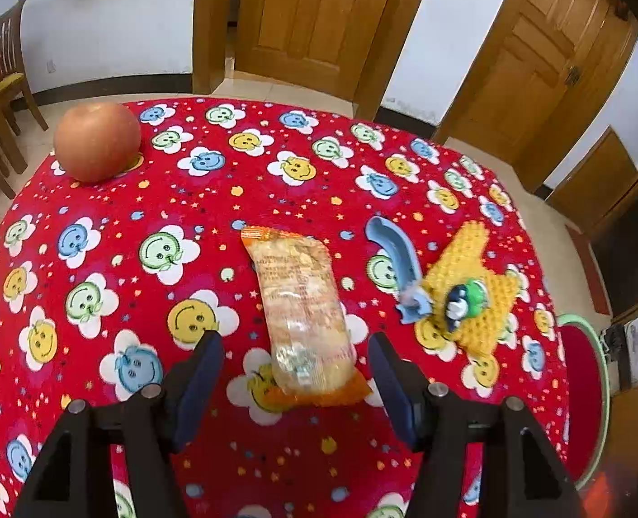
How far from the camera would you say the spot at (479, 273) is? Estimated at 180mm.
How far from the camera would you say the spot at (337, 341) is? Estimated at 136mm.
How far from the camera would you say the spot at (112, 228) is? Estimated at 148mm.
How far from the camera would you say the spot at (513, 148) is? Estimated at 1537mm.
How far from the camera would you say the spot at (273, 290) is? Estimated at 144mm.
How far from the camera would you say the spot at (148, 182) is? Estimated at 173mm.
